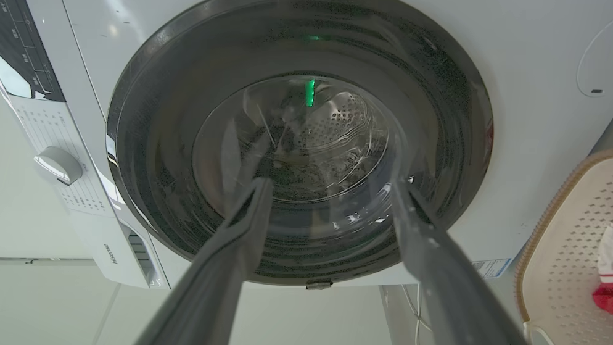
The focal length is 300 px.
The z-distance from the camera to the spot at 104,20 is 320 mm.
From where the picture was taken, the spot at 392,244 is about 515 mm away.
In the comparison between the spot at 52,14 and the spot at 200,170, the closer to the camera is the spot at 52,14.
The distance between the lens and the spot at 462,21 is 329 mm.
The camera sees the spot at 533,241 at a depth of 428 mm.
